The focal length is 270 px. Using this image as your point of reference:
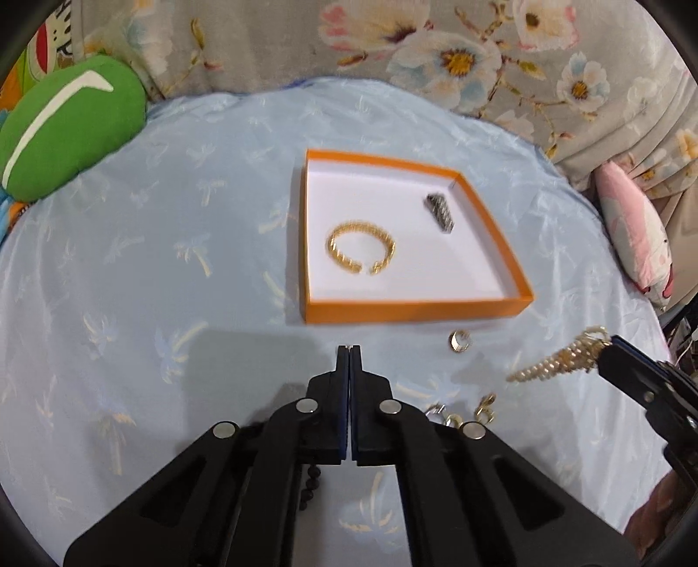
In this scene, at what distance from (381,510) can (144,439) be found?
15.8 centimetres

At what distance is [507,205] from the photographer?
0.36 m

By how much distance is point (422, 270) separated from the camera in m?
0.24

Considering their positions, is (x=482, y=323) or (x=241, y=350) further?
(x=482, y=323)

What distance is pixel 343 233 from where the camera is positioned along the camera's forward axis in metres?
0.25

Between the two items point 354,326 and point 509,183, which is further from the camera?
point 509,183

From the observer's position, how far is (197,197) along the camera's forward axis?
0.24 meters

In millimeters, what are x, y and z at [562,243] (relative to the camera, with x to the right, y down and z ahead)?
(367, -69, 351)

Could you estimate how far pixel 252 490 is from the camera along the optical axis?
0.144 ft

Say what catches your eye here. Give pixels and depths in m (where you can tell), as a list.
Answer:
- green cushion [65, 127]
- orange box [414, 309]: 0.186 m
- silver watch [439, 213]: 0.288 m
- pink pillow [636, 244]
- gold hoop earring [460, 342]
- necklace [553, 362]

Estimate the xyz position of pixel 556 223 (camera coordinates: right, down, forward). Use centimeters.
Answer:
(39.5, -11.3, 38.9)

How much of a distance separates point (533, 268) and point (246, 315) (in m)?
0.33

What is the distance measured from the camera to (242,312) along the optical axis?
18.4cm

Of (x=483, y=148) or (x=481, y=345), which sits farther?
(x=483, y=148)

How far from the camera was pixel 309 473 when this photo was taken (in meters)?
0.13

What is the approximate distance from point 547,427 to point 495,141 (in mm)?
508

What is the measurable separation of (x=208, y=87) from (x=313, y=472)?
1.958 feet

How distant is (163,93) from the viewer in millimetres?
335
